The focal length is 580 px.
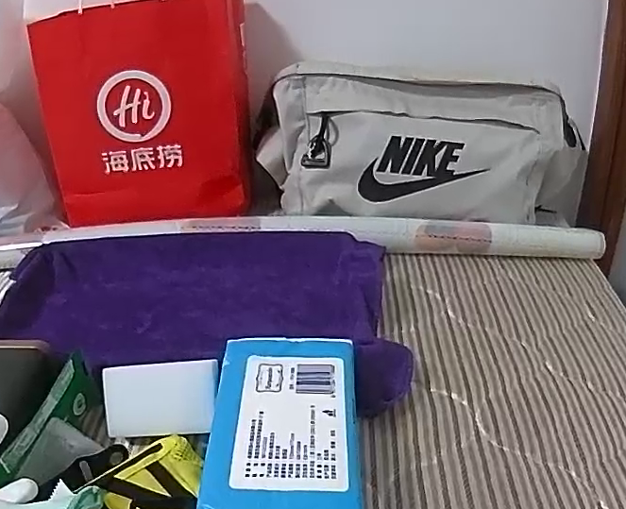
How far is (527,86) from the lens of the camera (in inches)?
24.49

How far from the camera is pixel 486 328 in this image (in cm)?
51.5

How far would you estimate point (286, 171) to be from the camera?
2.186 feet

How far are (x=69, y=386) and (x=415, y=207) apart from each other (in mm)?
401

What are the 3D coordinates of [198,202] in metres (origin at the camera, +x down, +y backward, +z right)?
(-0.063, -0.674, -0.133)

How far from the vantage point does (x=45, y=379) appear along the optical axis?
0.381 m

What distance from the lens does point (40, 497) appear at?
32.3 cm

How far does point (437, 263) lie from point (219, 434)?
360mm

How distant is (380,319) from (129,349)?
8.84 inches

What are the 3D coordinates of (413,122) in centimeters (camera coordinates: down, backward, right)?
(-14.7, -61.9, 10.8)

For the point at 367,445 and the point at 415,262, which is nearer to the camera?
the point at 367,445

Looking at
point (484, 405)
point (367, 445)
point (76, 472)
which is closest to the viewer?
point (76, 472)

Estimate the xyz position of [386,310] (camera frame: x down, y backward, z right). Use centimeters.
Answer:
(5.1, -53.7, 6.9)

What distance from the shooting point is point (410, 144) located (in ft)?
2.019

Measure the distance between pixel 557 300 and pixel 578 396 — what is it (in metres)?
0.147

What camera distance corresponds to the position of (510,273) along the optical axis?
602mm

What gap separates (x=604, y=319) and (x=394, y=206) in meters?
0.252

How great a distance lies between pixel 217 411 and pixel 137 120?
0.402 meters

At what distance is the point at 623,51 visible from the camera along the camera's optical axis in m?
0.673

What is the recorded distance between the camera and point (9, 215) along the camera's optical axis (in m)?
0.628

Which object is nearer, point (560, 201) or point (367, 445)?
point (367, 445)

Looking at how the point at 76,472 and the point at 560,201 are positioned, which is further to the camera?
the point at 560,201

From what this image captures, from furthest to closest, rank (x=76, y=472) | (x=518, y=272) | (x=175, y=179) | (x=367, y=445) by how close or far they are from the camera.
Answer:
(x=175, y=179) → (x=518, y=272) → (x=367, y=445) → (x=76, y=472)
